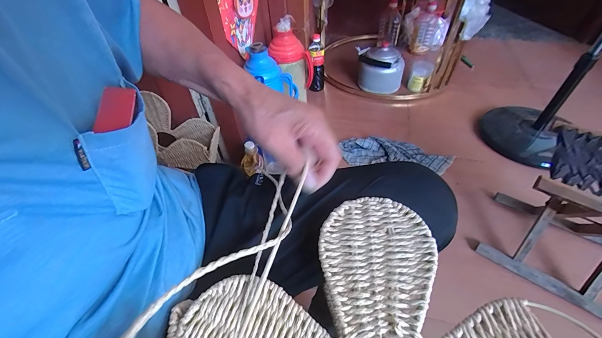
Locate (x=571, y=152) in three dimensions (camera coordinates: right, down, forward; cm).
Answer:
(59.0, -3.7, 57.7)

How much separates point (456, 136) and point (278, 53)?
0.835m

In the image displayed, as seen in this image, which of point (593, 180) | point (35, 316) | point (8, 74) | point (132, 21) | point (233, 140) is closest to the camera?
point (8, 74)

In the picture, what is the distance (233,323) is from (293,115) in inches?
8.21

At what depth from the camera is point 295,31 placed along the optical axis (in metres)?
1.167

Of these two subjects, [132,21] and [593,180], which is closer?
[132,21]

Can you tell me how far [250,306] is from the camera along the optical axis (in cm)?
24.3

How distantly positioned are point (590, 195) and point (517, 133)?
636 mm

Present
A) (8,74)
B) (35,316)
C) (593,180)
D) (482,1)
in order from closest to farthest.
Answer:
1. (8,74)
2. (35,316)
3. (593,180)
4. (482,1)

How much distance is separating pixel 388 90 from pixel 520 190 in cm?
69.4

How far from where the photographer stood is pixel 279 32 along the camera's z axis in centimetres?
102.1

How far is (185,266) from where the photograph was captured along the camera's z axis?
0.287 metres

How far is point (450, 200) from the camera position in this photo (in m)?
0.311

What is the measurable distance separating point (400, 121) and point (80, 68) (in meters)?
1.280

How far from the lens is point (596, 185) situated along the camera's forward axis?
1.690 feet

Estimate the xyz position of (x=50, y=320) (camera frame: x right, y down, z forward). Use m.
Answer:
(-0.179, 0.108, 0.189)

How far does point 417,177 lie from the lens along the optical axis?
330mm

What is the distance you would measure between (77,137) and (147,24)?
224mm

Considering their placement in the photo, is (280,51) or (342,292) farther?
(280,51)

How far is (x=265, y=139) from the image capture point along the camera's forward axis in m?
0.289

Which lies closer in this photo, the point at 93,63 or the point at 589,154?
the point at 93,63

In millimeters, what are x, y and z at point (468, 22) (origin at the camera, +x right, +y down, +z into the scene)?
(672, -590, 1065)

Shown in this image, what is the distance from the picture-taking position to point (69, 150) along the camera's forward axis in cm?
17.6
